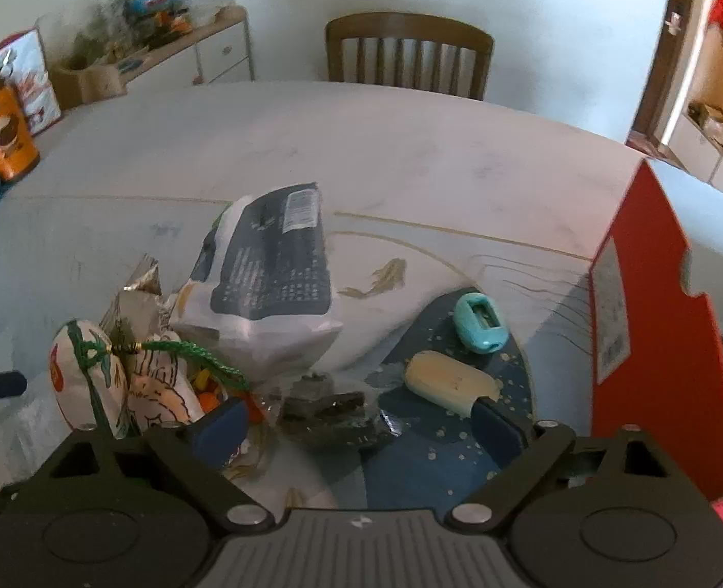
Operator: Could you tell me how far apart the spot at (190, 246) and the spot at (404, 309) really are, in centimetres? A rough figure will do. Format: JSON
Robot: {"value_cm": 17}
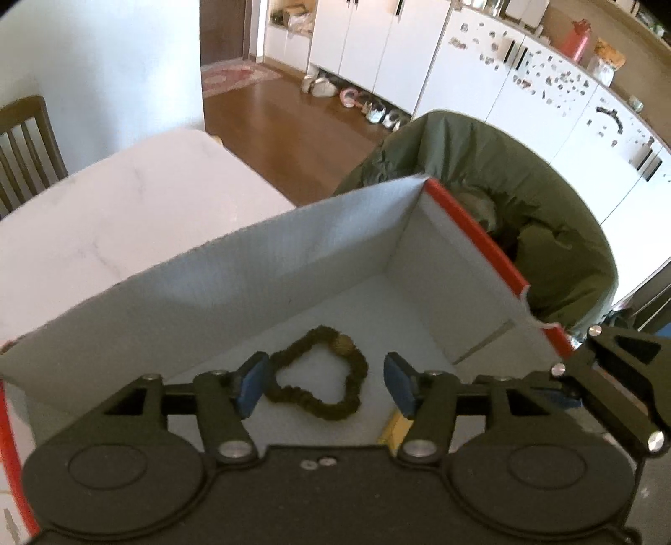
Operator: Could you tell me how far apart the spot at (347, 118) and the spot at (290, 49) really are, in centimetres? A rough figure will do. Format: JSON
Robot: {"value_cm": 85}
